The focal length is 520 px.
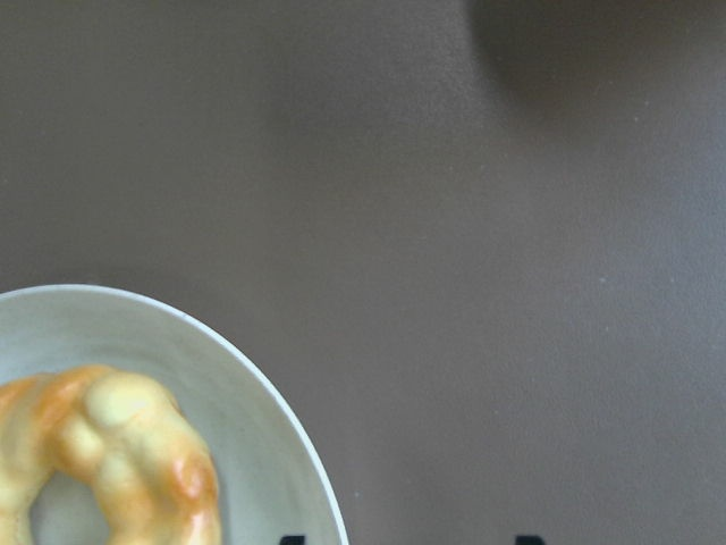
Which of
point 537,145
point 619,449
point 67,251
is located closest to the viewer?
point 619,449

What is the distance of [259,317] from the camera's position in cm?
18.8

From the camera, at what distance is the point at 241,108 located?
0.669 feet

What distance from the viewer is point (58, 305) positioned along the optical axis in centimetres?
17.4

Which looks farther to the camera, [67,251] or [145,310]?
[67,251]

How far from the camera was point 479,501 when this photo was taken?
165 millimetres

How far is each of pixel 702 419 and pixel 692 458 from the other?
0.47 inches

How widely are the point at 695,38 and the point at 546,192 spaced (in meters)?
0.075

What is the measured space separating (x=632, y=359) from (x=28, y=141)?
0.245 meters

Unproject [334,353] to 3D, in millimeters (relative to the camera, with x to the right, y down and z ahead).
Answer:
(-10, 29, 181)

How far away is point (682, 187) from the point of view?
0.172 meters

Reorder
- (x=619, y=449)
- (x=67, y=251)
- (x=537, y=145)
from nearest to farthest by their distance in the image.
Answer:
(x=619, y=449)
(x=537, y=145)
(x=67, y=251)

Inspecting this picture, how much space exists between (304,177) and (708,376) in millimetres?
148

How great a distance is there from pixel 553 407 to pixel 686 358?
4.4 centimetres

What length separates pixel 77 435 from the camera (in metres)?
0.150

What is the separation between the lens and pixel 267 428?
0.551 feet

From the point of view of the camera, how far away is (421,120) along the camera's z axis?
0.191m

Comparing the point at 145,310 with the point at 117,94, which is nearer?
the point at 145,310

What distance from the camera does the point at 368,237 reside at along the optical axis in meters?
0.186

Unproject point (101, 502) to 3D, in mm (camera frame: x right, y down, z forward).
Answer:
(-75, 66, 149)

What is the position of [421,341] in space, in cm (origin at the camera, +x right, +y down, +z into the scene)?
(1.9, 2.4, 17.7)

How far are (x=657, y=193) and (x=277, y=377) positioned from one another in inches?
5.59

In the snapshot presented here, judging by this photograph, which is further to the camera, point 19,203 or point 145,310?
point 19,203
